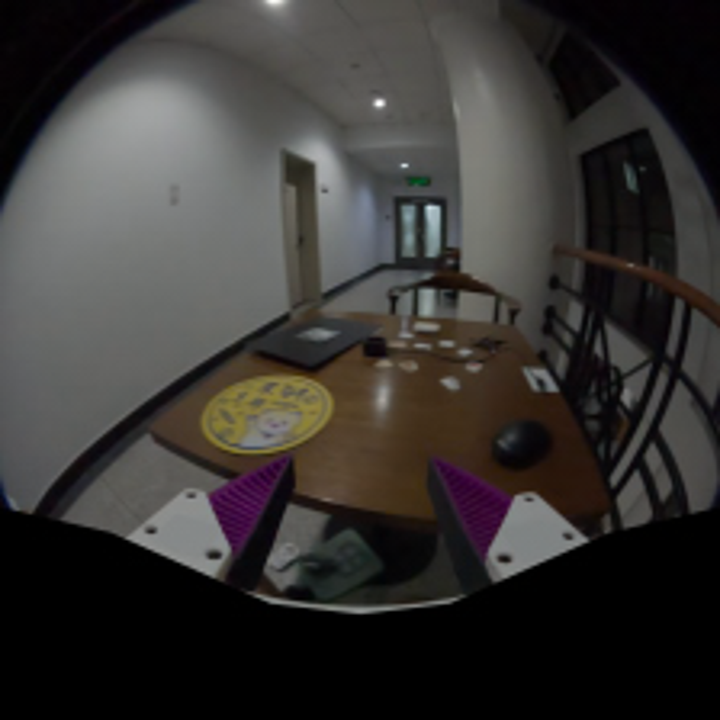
Does the photo show a dark mouse?
Answer:
Yes.
how far away is the point at 258,512 from the round yellow disc seen at 268,413
Answer:
0.352 m.
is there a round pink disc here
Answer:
No.
Q: distance between the point at 155,403 and the brown wooden table seen at 403,419?
Answer:
1.963 m.
